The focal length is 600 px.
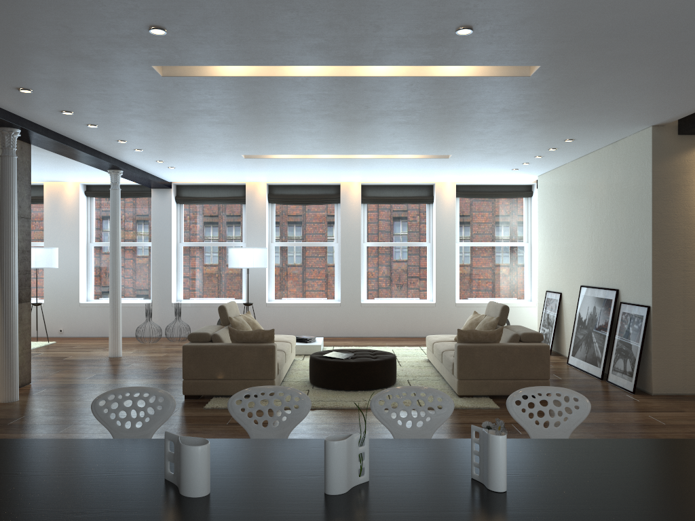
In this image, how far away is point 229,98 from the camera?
5554 millimetres

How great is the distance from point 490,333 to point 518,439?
407cm

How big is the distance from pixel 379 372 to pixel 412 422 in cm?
381

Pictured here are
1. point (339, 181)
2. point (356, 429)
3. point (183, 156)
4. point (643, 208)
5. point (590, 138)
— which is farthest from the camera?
point (339, 181)

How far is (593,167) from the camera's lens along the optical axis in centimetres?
828

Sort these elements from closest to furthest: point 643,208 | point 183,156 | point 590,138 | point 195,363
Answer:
point 195,363
point 643,208
point 590,138
point 183,156

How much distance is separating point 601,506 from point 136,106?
541 cm

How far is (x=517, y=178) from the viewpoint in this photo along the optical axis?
36.2ft

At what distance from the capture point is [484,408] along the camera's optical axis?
19.9ft

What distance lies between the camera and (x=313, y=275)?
39.5 feet

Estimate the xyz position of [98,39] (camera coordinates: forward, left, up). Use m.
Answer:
(4.09, 1.69, 1.50)

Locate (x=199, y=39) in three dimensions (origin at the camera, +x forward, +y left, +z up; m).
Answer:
(4.09, 1.00, 1.50)

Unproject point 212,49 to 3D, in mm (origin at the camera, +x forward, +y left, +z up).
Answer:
(4286, 959, 1501)

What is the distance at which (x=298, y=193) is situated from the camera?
12.0 m

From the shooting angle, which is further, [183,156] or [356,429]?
[183,156]

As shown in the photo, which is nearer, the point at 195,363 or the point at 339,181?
the point at 195,363

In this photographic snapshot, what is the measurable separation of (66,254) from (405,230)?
262 inches

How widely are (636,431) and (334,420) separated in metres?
2.67

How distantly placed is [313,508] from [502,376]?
4.95m

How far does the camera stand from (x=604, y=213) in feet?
26.0

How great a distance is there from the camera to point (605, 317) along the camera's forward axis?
7.72 metres

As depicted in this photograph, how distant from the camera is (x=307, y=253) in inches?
473

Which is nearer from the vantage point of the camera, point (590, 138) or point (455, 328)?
point (590, 138)
